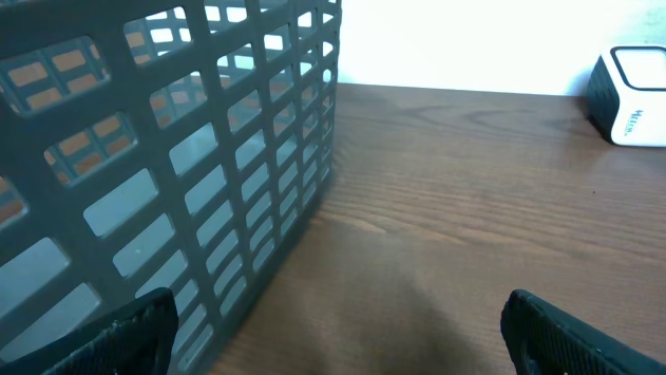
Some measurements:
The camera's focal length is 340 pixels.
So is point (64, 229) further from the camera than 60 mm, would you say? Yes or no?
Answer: Yes
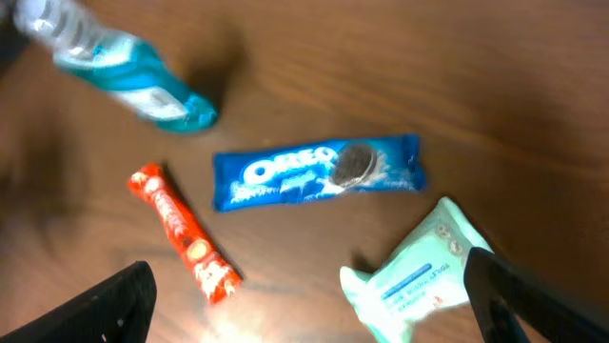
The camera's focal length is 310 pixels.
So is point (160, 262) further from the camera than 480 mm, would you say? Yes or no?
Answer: No
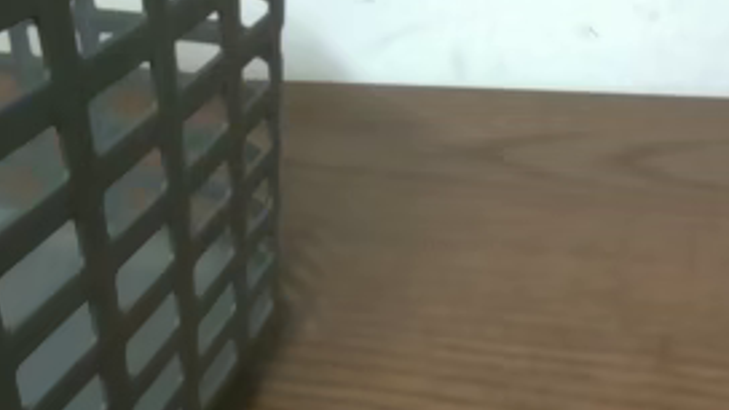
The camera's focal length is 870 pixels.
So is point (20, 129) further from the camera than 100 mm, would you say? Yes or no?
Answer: Yes
